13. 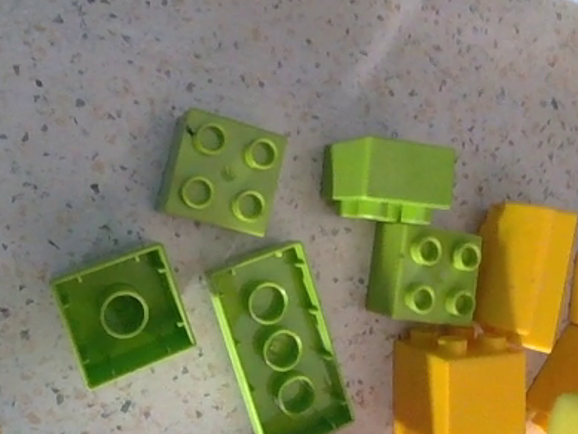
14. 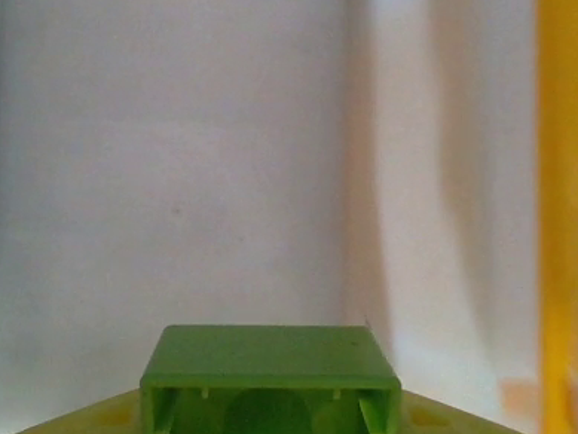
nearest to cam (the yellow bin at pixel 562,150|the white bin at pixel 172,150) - The yellow bin.
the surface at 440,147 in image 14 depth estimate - 13 cm.
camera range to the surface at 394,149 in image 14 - 15 cm.
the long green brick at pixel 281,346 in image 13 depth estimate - 18 cm.
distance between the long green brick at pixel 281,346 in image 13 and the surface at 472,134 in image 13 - 11 cm.
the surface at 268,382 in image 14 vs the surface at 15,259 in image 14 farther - The surface at 15,259 in image 14.
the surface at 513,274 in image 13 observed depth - 20 cm.
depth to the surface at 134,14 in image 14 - 16 cm.
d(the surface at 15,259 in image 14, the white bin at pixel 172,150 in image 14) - 5 cm.
